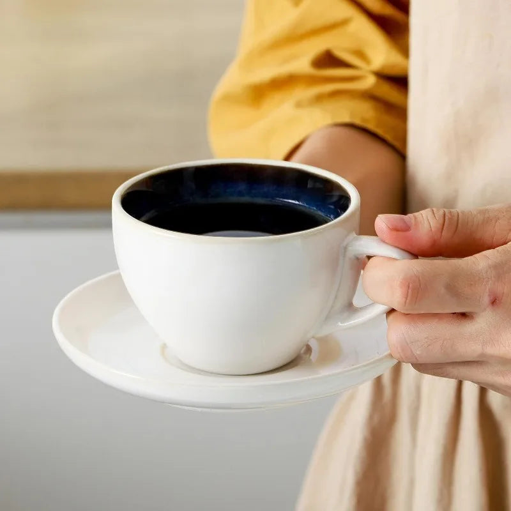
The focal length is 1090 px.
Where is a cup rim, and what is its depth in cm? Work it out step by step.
Pixel: (250, 161)
Edges: (112, 204), (359, 198)
Size in the image = sqrt((359 - 112)^2 + (204 - 198)^2) = 247 px
True size: about 9.8 cm
Depth = focal length * true size / size in the image = 1090 * 9.8 / 247 = 43.2 cm
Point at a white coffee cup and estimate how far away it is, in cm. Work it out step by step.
Pixel: (243, 271)
Edges: (117, 253), (411, 256)
Size in the image = sqrt((411 - 117)^2 + (256 - 253)^2) = 294 px
True size: about 11.4 cm
Depth = focal length * true size / size in the image = 1090 * 11.4 / 294 = 42.3 cm
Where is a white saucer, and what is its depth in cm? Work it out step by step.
Pixel: (178, 384)
Edges: (55, 335), (388, 368)
Size in the image = sqrt((388 - 55)^2 + (368 - 335)^2) = 335 px
True size: about 13.4 cm
Depth = focal length * true size / size in the image = 1090 * 13.4 / 335 = 43.6 cm
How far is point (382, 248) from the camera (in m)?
0.42
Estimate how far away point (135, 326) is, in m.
0.47
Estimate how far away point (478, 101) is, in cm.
52.9
